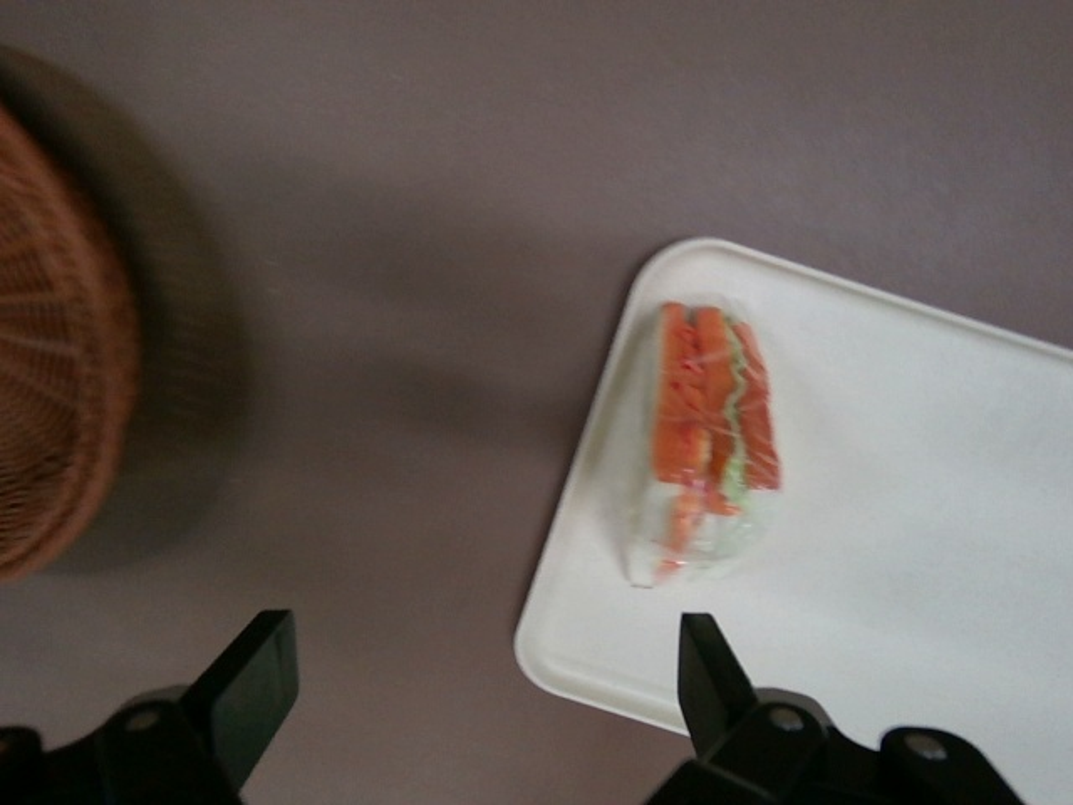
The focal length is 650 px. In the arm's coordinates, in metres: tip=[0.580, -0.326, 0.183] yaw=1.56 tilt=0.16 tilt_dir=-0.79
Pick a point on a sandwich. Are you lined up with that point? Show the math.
Sandwich: pixel (706, 436)
Where the gripper would land: (555, 414)
Offset right in the image ≈ 0.069 m
Offset up in the image ≈ 0.007 m, ignoring height (the point only appears below the landing spot because of the viewpoint)
Image right, in the arm's axes = (cos(yaw), sin(yaw)) = (cos(1.56), sin(1.56)) = (0.011, 1.000)
Image up, in the arm's axes = (-sin(yaw), cos(yaw)) = (-1.000, 0.011)
Move = offset right × image right + offset up × image up = 0.069 × (0.011, 1.000) + 0.007 × (-1.000, 0.011) = (-0.006, 0.069) m
Target = tip + move = (0.580, -0.326) + (-0.006, 0.069) = (0.574, -0.257) m
Distance to move = √((-0.006)² + 0.069²) = 0.069 m
Lined up (within 0.02 m)? 0.069 ≥ 0.02, so no
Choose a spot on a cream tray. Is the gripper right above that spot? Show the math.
Cream tray: pixel (907, 572)
Where the gripper would land: (555, 414)
Offset right in the image ≈ 0.186 m
Offset up in the image ≈ -0.084 m
Image right, in the arm's axes = (cos(yaw), sin(yaw)) = (cos(1.56), sin(1.56)) = (0.011, 1.000)
Image up, in the arm's axes = (-sin(yaw), cos(yaw)) = (-1.000, 0.011)
Move = offset right × image right + offset up × image up = 0.186 × (0.011, 1.000) + (-0.084) × (-1.000, 0.011) = (0.086, 0.185) m
Target = tip + move = (0.580, -0.326) + (0.086, 0.185) = (0.666, -0.141) m
Distance to move = √(0.086² + 0.185²) = 0.204 m
Lined up (within 0.02 m)? 0.204 ≥ 0.02, so no
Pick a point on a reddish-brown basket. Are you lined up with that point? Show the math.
Reddish-brown basket: pixel (59, 421)
Where the gripper would land: (555, 414)
Offset right in the image ≈ -0.272 m
Offset up in the image ≈ -0.005 m
Image right, in the arm's axes = (cos(yaw), sin(yaw)) = (cos(1.56), sin(1.56)) = (0.011, 1.000)
Image up, in the arm's axes = (-sin(yaw), cos(yaw)) = (-1.000, 0.011)
Move = offset right × image right + offset up × image up = -0.272 × (0.011, 1.000) + (-0.005) × (-1.000, 0.011) = (0.002, -0.272) m
Target = tip + move = (0.580, -0.326) + (0.002, -0.272) = (0.582, -0.598) m
Distance to move = √(0.002² + (-0.272)²) = 0.272 m
Lined up (within 0.02 m)? 0.272 ≥ 0.02, so no
